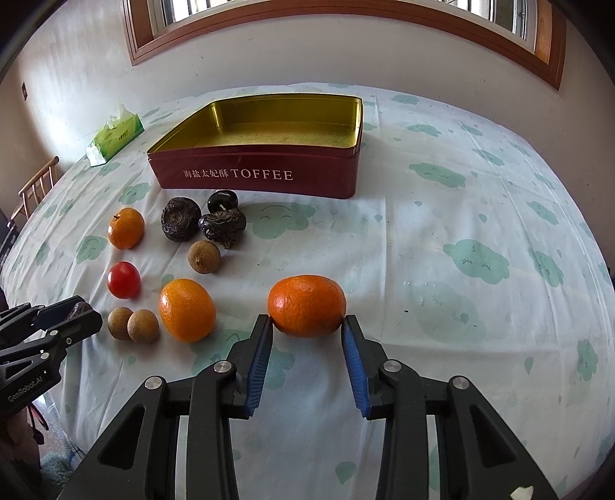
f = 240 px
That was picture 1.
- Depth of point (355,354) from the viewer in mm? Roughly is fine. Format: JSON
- {"value_mm": 91}
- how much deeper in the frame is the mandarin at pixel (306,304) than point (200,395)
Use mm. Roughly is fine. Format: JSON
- {"value_mm": 44}
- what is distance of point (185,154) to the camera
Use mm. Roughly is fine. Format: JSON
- {"value_mm": 194}
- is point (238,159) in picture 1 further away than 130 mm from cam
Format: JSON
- {"value": true}
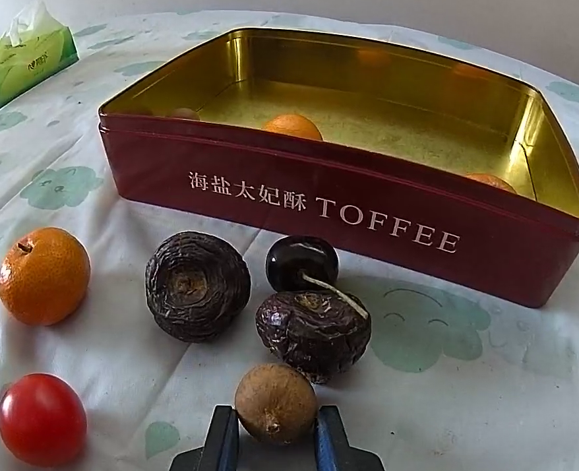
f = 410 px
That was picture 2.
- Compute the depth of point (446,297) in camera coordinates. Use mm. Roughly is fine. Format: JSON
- {"value_mm": 161}
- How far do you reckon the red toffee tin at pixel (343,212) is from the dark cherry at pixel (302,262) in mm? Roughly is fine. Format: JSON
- {"value_mm": 32}
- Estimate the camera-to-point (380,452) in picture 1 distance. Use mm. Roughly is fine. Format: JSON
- {"value_mm": 94}
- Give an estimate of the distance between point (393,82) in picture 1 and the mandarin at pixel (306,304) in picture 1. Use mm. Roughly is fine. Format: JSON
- {"value_mm": 698}
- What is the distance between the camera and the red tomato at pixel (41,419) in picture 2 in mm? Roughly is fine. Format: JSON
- {"value_mm": 95}
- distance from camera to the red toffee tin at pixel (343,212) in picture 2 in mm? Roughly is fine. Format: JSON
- {"value_mm": 167}
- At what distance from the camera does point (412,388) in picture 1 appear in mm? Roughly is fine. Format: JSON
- {"value_mm": 64}
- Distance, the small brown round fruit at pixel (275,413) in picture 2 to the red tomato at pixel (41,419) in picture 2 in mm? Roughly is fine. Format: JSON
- {"value_mm": 71}
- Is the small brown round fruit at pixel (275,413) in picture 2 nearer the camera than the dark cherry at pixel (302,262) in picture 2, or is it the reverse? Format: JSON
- {"value": "small brown round fruit"}
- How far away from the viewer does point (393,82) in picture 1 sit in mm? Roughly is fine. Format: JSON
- {"value_mm": 497}
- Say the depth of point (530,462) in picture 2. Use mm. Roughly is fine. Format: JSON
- {"value_mm": 107}
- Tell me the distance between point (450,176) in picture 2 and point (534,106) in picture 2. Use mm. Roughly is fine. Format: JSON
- {"value_mm": 171}
